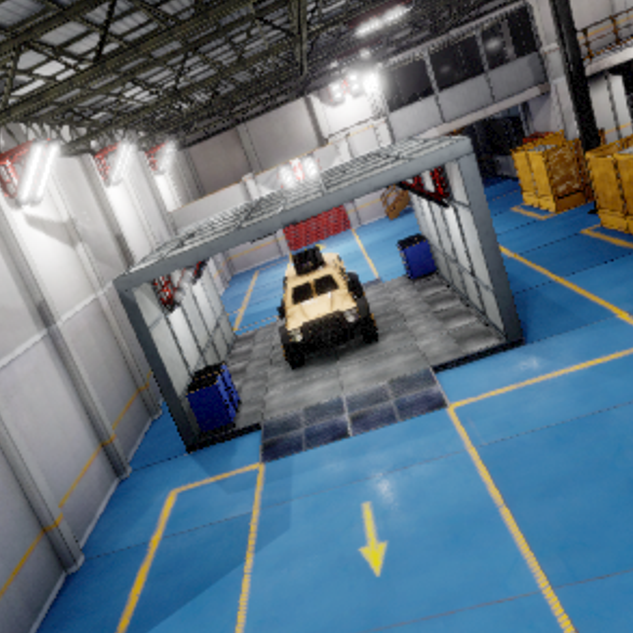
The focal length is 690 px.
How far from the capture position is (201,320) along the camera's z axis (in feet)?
70.8

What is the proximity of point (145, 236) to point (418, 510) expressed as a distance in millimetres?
18907

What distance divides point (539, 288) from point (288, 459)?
8.95 m

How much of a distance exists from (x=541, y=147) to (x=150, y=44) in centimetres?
1955

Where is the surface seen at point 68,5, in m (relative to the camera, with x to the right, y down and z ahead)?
(-4.25, -5.16, 11.81)

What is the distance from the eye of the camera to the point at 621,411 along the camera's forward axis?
1182 cm

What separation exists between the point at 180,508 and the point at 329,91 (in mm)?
32609

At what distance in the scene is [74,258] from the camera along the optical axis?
1848 centimetres

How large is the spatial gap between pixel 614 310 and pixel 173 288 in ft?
35.2

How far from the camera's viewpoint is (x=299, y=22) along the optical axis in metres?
16.1

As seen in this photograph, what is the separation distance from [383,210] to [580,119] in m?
19.1

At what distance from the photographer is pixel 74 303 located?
56.9 feet

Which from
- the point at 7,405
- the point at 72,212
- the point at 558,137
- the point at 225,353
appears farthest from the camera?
the point at 558,137

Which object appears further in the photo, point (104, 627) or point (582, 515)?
point (104, 627)

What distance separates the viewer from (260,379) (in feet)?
64.0

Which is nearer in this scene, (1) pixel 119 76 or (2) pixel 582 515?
(2) pixel 582 515

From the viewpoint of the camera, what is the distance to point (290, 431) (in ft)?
50.1

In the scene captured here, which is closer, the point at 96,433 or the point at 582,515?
the point at 582,515

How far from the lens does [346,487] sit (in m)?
12.2

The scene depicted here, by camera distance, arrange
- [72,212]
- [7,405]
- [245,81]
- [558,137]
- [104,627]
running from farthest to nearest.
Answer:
[245,81], [558,137], [72,212], [7,405], [104,627]

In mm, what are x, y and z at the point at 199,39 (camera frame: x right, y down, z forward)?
(-3276, -7244, 19223)

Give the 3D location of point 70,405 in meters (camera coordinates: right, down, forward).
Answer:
(-5.65, 2.03, 14.96)

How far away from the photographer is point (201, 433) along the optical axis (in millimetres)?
16732
